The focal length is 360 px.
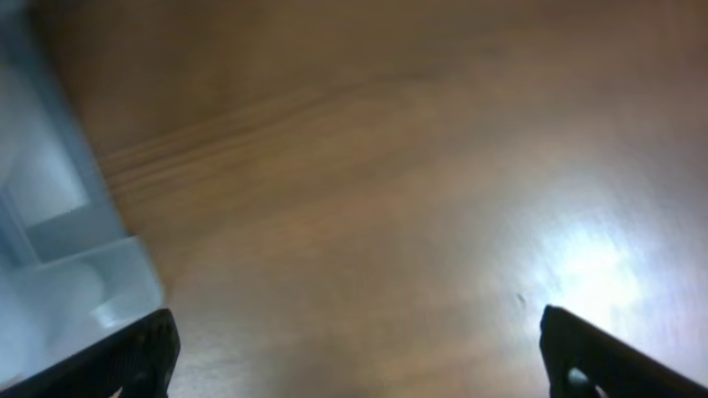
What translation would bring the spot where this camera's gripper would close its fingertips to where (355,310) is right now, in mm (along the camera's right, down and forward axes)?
(5, 66, 227)

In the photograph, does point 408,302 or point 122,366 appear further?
point 408,302

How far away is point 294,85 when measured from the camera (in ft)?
0.940

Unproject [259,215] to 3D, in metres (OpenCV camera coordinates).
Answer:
(-0.079, 0.015, 0.311)

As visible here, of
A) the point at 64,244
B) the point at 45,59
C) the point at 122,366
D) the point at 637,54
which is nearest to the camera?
the point at 122,366

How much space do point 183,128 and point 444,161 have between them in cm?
21.9

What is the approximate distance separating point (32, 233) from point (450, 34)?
0.404 metres

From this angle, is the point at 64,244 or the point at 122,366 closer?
the point at 122,366

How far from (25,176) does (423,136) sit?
1.144 feet

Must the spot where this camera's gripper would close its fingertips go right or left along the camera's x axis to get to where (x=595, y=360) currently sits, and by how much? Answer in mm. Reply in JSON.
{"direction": "right", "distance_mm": 50}

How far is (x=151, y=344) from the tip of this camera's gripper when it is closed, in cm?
4.8

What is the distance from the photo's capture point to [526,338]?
31.5cm

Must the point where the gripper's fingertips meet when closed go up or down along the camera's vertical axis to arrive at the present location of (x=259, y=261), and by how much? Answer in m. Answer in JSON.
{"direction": "down", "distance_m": 0.022}

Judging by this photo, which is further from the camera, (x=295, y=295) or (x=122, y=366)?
(x=295, y=295)

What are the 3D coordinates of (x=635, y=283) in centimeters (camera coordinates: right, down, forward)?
(23.8, 7.2, 29.7)

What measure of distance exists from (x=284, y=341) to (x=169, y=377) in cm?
25.5

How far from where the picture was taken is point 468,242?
11.86 inches

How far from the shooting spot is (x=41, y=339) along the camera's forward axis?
27.2 cm

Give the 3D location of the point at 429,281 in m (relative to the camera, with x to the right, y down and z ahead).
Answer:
(0.068, 0.072, 0.311)

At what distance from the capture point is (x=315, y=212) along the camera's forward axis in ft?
1.005

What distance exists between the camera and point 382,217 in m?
0.303

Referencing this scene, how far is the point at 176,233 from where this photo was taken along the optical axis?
12.64 inches

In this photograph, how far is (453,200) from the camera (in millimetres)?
295

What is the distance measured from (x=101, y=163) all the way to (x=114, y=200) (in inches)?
1.36

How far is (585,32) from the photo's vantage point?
10.31 inches

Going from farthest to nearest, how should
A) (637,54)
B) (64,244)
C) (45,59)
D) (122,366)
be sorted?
(64,244) > (45,59) > (637,54) > (122,366)

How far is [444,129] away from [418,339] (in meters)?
0.187
